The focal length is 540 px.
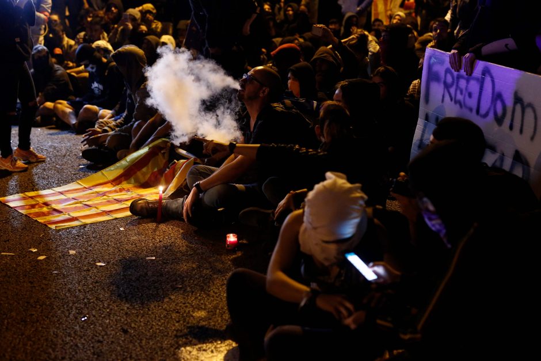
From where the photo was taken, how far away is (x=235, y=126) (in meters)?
6.18

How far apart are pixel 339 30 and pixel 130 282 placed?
28.0 feet

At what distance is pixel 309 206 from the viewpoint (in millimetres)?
2473

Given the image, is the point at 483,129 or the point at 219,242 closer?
the point at 483,129

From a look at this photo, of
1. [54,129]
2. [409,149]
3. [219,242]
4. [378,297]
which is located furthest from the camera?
[54,129]

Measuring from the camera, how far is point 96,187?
6605mm

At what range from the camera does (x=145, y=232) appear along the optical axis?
17.0 ft

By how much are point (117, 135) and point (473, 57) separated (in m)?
5.07

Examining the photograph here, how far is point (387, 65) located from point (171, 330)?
432 centimetres

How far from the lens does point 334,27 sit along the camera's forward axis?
36.7ft

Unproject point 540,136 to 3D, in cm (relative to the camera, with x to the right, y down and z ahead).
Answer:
(176, -29, 352)

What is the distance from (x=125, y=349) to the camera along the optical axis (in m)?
3.28

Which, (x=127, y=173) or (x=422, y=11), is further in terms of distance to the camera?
(x=422, y=11)

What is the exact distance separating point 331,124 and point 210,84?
3365mm

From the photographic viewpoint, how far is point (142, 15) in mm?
12797

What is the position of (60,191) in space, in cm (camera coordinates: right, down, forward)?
(-250, 13, 642)

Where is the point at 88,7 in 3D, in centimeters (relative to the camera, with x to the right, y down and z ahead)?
(-464, -441, 1372)

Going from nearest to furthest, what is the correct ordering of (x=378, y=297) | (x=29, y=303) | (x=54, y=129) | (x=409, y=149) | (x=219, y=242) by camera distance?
(x=378, y=297), (x=29, y=303), (x=219, y=242), (x=409, y=149), (x=54, y=129)

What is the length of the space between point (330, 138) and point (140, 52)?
499 centimetres

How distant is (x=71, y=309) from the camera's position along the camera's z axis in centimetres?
372

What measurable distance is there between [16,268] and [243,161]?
205 cm

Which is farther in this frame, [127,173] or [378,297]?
[127,173]

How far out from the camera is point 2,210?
18.8 feet
